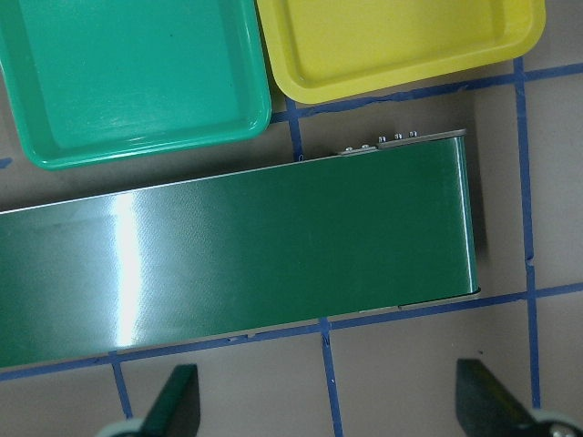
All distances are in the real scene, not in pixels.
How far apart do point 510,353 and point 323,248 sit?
0.28 meters

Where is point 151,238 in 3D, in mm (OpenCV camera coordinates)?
(-131, 19, 391)

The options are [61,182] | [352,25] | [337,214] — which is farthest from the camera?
[61,182]

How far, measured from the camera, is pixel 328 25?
0.42 meters

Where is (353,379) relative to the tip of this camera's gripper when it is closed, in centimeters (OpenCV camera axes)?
(5.9, 13.0, 33.4)

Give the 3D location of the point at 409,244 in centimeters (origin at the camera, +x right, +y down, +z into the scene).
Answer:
(10.7, 2.4, 39.2)

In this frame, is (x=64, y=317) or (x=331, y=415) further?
(x=331, y=415)

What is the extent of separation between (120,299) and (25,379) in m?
0.21

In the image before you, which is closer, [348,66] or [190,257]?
[190,257]

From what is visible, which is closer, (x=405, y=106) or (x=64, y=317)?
(x=64, y=317)

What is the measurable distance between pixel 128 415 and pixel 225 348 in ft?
0.48

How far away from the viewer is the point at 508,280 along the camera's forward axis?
474 millimetres

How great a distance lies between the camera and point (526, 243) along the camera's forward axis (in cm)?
46.6

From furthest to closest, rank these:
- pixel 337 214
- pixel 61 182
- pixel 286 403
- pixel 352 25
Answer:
pixel 286 403, pixel 61 182, pixel 352 25, pixel 337 214

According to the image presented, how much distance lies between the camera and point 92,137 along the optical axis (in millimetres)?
442

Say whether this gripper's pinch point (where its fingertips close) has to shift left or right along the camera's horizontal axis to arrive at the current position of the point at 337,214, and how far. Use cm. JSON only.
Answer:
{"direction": "right", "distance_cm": 2.8}

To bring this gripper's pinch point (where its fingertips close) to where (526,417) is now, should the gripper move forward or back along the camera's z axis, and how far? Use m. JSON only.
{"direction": "back", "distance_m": 0.049}

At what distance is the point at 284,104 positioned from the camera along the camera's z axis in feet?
1.44

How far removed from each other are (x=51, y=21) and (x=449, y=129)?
0.42 m

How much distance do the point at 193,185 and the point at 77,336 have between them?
18.7 cm

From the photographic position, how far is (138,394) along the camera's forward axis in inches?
19.51

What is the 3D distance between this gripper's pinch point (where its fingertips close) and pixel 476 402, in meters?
0.05

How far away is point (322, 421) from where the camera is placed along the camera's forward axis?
504 mm

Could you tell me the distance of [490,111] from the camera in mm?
440

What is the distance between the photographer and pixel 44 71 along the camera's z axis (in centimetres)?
42.8

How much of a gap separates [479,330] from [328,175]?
267mm

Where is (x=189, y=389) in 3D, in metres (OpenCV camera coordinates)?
(-0.033, 0.053, 0.133)
